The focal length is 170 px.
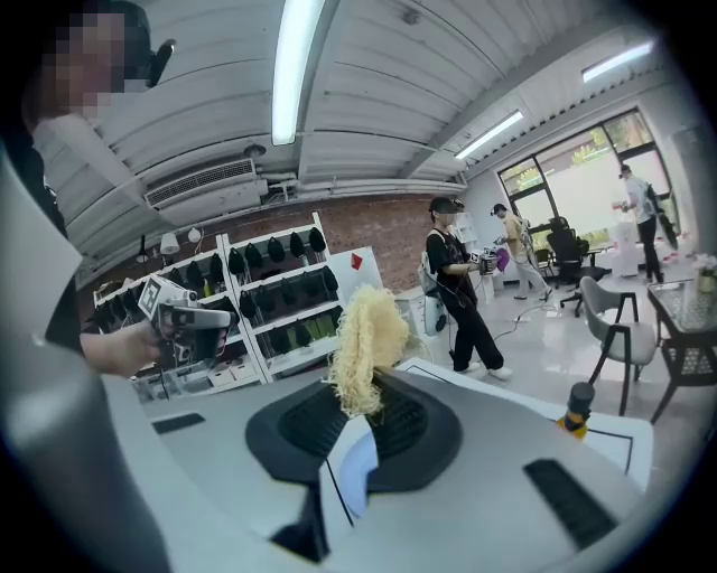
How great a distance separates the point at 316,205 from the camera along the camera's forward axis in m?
2.384

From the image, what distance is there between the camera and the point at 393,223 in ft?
9.338

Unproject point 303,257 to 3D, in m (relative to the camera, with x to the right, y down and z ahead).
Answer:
(-0.695, -0.327, 2.134)

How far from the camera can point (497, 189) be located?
2.726 m

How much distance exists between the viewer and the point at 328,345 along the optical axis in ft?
5.734

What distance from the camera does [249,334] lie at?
56.63 inches

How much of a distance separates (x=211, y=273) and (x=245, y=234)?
0.941 m

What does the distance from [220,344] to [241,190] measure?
211.1cm

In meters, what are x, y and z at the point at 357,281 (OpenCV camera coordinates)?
(0.014, -0.019, 1.893)

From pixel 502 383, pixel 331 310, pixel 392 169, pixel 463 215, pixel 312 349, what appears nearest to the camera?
pixel 502 383

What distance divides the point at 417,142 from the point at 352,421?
3.118 meters

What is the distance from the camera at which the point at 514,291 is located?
2.603 m

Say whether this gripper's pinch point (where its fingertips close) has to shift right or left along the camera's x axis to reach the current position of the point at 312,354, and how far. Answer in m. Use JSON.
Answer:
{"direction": "left", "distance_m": 0.451}

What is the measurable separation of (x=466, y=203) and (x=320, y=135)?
3558 mm

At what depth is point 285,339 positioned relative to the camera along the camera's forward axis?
152.4 cm

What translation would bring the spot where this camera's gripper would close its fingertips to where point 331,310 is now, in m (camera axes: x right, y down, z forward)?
(-0.294, 0.270, 1.858)

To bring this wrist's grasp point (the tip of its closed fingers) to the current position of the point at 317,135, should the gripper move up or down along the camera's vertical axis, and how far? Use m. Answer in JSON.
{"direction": "up", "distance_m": 1.747}

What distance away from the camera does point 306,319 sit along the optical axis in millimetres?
1875

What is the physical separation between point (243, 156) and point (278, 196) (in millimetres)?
715

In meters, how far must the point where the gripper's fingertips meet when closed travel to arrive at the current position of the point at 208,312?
0.239

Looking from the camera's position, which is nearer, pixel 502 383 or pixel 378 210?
pixel 502 383

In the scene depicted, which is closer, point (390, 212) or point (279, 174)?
point (279, 174)

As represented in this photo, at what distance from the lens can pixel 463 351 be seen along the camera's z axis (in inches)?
52.84

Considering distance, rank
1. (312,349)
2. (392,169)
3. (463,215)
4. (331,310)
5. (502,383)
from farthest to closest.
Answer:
1. (463,215)
2. (392,169)
3. (331,310)
4. (312,349)
5. (502,383)

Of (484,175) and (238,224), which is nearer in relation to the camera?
(238,224)

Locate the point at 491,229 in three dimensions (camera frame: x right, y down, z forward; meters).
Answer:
(2.978, -1.179, 3.095)

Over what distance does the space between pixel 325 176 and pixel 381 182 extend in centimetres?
87.6
